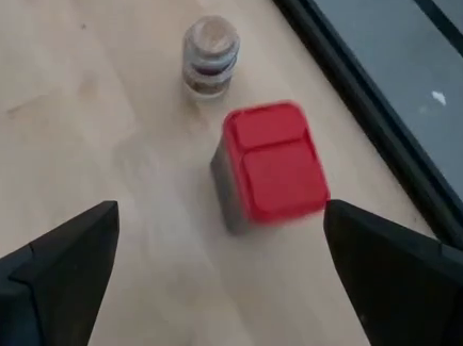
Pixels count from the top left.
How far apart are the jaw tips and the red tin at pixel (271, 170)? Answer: approximately 3.2 in
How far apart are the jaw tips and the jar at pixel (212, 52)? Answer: approximately 5.9 in
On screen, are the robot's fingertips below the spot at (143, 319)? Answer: no
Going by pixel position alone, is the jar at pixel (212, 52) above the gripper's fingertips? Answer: yes
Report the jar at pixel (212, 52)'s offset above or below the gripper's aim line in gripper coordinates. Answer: up 1.6 in
